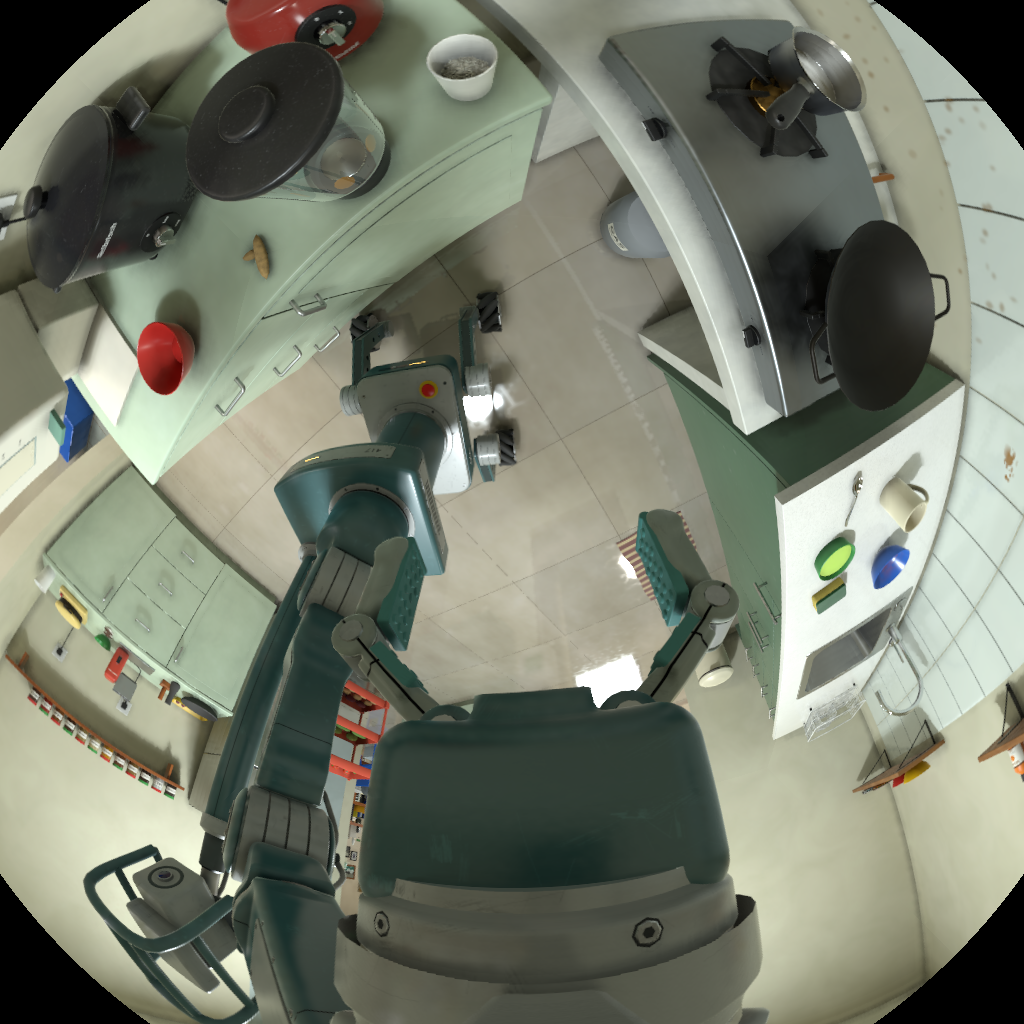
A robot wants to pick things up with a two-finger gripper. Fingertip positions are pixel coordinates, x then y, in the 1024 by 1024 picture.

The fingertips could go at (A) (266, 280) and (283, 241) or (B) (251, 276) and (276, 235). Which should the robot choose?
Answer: B

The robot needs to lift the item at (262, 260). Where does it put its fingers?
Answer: [[253, 273], [272, 234]]

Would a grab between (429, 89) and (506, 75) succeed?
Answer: Yes

